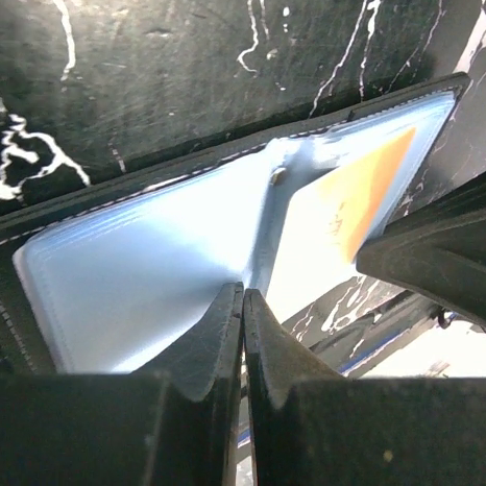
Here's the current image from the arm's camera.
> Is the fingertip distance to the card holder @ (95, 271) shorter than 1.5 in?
No
